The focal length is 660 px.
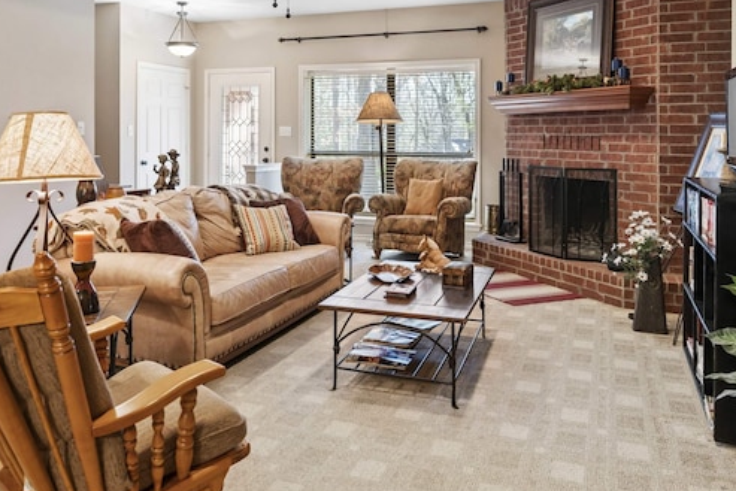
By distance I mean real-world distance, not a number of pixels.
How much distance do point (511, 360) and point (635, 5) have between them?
125 inches

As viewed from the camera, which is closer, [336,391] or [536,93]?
[336,391]

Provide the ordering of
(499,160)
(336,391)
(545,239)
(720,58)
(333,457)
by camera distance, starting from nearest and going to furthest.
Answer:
(333,457) < (336,391) < (720,58) < (545,239) < (499,160)

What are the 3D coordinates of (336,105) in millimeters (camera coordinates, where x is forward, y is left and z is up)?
(8077, 385, 1701)

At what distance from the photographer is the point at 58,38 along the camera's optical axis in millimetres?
5402

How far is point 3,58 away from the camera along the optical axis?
16.1ft

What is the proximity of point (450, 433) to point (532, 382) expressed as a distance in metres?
0.78

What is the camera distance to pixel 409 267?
401cm

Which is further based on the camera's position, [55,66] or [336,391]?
[55,66]

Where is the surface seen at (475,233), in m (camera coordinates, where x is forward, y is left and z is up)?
(7.63, -1.22, 0.13)

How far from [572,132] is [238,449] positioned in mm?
4818

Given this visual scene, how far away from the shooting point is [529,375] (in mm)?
3430

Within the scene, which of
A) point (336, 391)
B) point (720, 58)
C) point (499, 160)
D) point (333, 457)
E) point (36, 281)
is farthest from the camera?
point (499, 160)

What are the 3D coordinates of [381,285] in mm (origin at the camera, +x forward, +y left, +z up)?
(3589, -71, -218)

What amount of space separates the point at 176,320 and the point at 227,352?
0.40 meters

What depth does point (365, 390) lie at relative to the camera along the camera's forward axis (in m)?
3.18

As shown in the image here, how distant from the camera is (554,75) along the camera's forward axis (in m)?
5.83

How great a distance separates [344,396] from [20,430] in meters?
1.92

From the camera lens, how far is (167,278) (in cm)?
301

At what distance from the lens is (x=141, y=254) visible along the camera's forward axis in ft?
10.5

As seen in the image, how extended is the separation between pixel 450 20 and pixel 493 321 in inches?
167

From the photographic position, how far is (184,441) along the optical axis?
1.53 meters

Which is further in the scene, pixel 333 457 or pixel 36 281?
pixel 333 457
